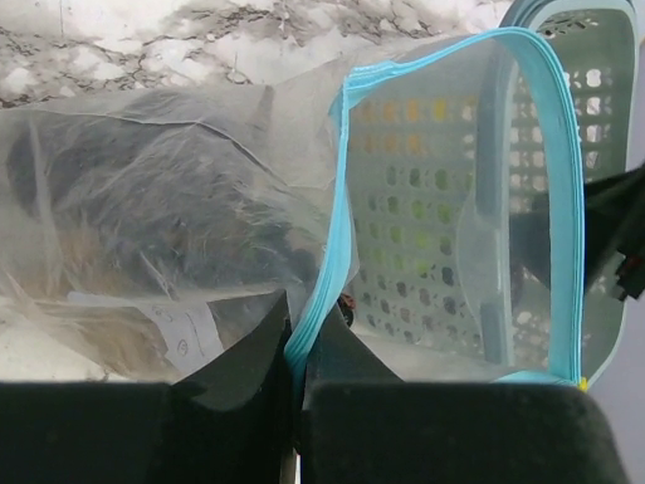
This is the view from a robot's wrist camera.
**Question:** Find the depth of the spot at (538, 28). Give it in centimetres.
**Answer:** The range from the camera to the spot at (538, 28) is 28.0cm.

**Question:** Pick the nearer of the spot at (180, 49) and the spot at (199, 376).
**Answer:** Comparing the spot at (180, 49) and the spot at (199, 376), the smaller distance from the camera belongs to the spot at (199, 376).

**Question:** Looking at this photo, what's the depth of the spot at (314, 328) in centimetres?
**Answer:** The distance between the camera and the spot at (314, 328) comes out to 10.2cm.

